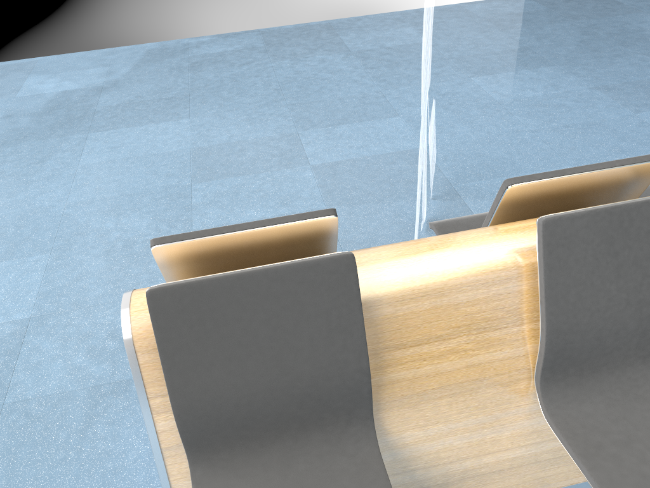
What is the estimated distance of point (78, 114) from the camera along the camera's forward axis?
4.41 m

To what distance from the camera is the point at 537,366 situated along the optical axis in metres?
1.55

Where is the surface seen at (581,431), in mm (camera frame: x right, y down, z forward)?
(675, 493, 1484)

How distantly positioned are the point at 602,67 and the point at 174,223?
11.7 feet

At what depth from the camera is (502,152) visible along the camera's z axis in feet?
11.4

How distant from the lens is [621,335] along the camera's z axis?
151 centimetres

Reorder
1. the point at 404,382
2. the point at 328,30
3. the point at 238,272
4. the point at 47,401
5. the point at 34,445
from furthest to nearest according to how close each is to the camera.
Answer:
the point at 328,30 → the point at 47,401 → the point at 34,445 → the point at 404,382 → the point at 238,272

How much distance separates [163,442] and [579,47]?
15.8 ft

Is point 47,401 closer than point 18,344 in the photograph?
Yes

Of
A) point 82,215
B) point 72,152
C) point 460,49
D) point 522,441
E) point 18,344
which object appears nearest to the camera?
point 522,441

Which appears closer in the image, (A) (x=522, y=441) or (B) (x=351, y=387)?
(B) (x=351, y=387)

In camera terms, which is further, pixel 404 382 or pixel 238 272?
pixel 404 382

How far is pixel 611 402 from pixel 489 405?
0.33 meters

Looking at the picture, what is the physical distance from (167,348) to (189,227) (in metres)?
1.81

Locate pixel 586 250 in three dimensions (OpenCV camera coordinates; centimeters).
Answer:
(66, 2, 143)

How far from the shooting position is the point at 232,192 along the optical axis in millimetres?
3313

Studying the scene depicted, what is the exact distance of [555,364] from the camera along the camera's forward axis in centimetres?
152

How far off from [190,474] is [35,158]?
123 inches

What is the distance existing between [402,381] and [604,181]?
82 cm

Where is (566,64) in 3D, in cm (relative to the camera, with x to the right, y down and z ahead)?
(196, -145, 456)

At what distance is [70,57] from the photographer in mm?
5580

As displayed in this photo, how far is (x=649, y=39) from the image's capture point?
192 inches

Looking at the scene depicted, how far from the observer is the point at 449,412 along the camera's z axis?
1.57 metres
